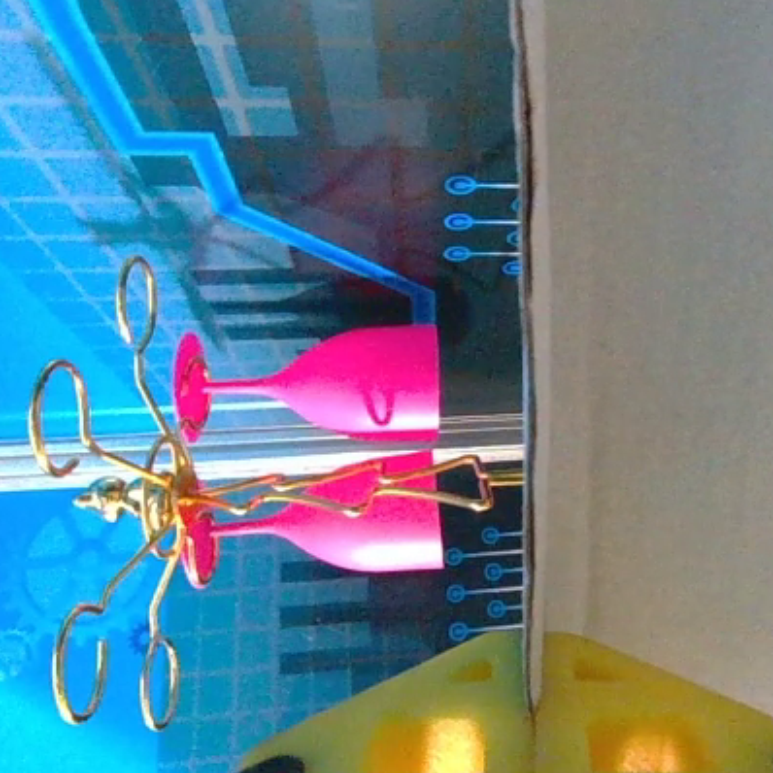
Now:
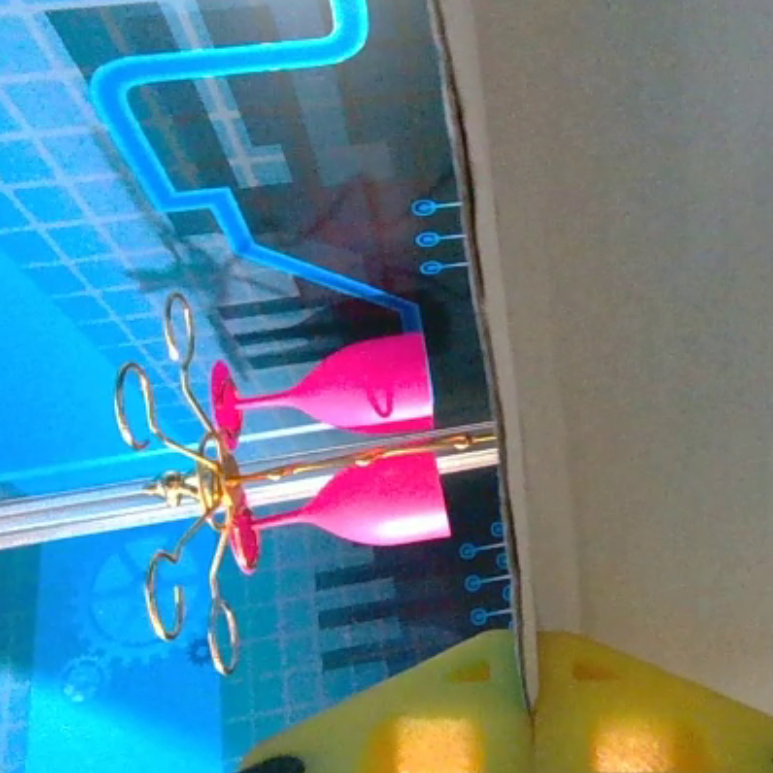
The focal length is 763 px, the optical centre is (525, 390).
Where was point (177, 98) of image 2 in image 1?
[149, 7]
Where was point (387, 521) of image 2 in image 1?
[372, 545]
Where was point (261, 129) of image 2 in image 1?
[262, 64]
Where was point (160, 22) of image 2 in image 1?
out of view
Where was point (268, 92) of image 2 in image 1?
[277, 16]
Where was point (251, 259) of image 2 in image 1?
[237, 221]
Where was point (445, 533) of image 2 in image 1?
[437, 564]
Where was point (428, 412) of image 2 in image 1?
[433, 423]
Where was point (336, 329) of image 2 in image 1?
[335, 307]
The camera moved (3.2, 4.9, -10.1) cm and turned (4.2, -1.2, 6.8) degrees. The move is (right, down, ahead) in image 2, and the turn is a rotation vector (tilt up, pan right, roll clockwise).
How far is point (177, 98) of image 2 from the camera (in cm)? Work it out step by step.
In image 1: (149, 7)
Lens distortion: small
Corrected for the turn = (149, 7) rotated by (-4.2, 1.2, -6.8) degrees = (142, 122)
Shift in x = 142 − 177 = -35 px
Pixels from centre = 142 − 525 = -383 px
Depth = (focal length × move right − pixels from centre × move ahead) ÷ shift = (763 × 3.2 − (-383) × (-10.1)) ÷ (-35) = (2441.6 − 3868.3) ÷ (-35) = -1426.7 ÷ (-35) = 40.8 cm
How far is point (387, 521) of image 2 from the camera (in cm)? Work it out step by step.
In image 1: (372, 545)
Lens distortion: small
Corrected for the turn = (372, 545) rotated by (-4.2, 1.2, -6.8) degrees = (409, 620)
Shift in y = 620 − 521 = 99 px
Pixels from centre = 620 − 390 = 230 px
Depth = (focal length × move down − pixels from centre × move ahead) ÷ shift = (763 × 4.9 − 230 × (-10.1)) ÷ 99 = (3738.7 − (-2323)) ÷ 99 = 6061.7 ÷ 99 = 61.2 cm
